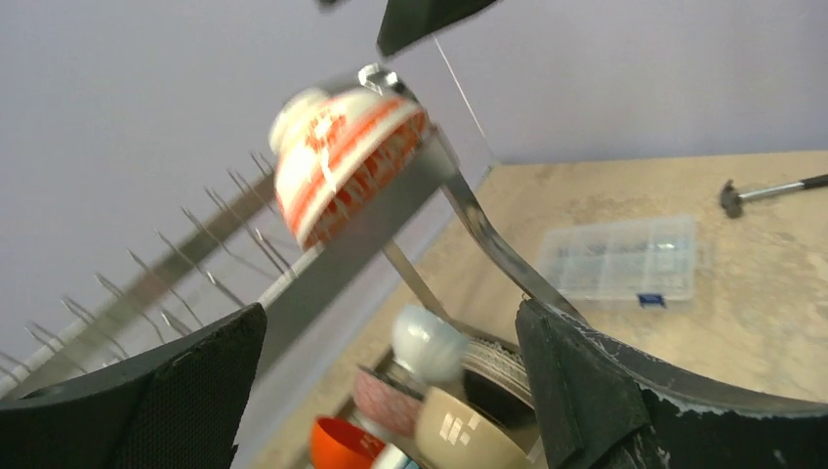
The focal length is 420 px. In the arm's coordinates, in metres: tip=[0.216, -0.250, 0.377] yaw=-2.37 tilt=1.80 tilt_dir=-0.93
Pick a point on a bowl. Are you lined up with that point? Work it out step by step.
Bowl: pixel (346, 448)
Going straight down, the gripper lands: below the picture
Offset right in the picture ≈ -0.204 m
Offset up in the picture ≈ 0.133 m
Picture right, in the arm's axes = (cos(yaw), sin(yaw)) = (cos(-2.37), sin(-2.37)) = (-0.717, -0.697)
Picture up, in the arm's axes = (-sin(yaw), cos(yaw)) = (0.697, -0.717)
Move = offset right × picture right + offset up × picture up = -0.204 × (-0.717, -0.697) + 0.133 × (0.697, -0.717) = (0.239, 0.047) m
New position = tip + move = (0.216, -0.250) + (0.239, 0.047) = (0.455, -0.203) m
Distance to move = √(0.239² + 0.047²) = 0.244 m
Lined up (within 0.02 m)? 0.244 ≥ 0.02, so no
